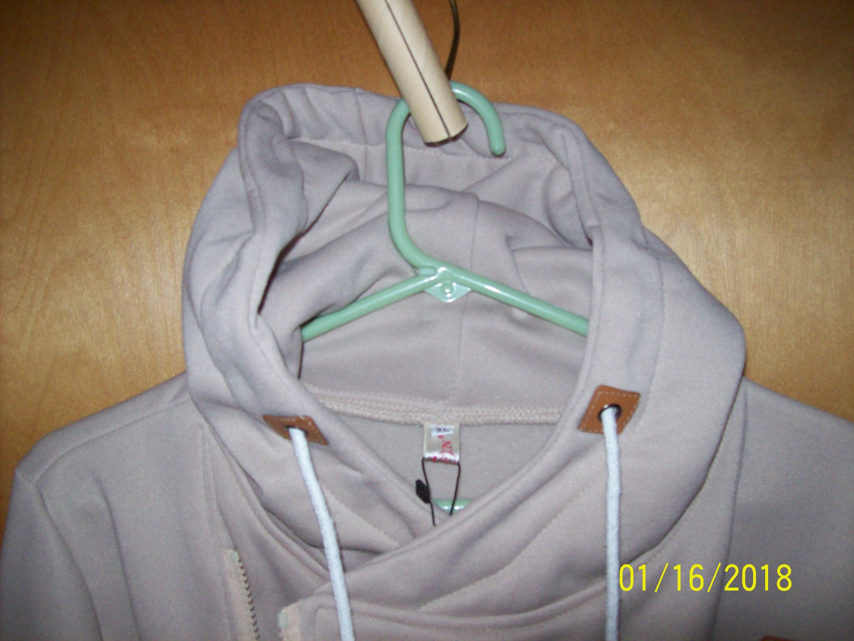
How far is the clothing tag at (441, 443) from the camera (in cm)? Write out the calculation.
Opposite edges: (441, 423), (441, 462)
Actual size ≈ 2.1 cm
Size in the image = 462 − 423 = 39 px
Focal length ≈ 890 px
Distance = focal length × actual size / size in the image = 890 × 2.1 / 39 = 47.9 cm
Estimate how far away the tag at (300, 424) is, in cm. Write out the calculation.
Opposite edges: (262, 416), (327, 444)
Actual size ≈ 3.6 cm
Size in the image = √((327 − 262)² + (444 − 416)²) = 71 px
Distance = focal length × actual size / size in the image = 890 × 3.6 / 71 = 45.1 cm
